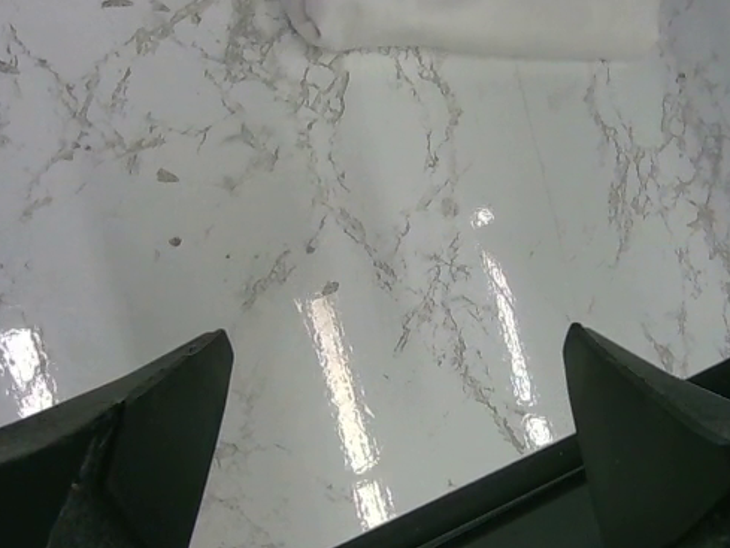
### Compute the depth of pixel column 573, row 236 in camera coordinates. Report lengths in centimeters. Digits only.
39.9

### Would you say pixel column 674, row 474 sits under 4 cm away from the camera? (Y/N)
N

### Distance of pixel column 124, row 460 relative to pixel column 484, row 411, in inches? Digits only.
11.7

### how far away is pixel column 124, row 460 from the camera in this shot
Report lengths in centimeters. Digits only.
9.5

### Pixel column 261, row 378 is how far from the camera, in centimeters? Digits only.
31.6

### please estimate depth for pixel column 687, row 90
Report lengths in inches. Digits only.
17.8

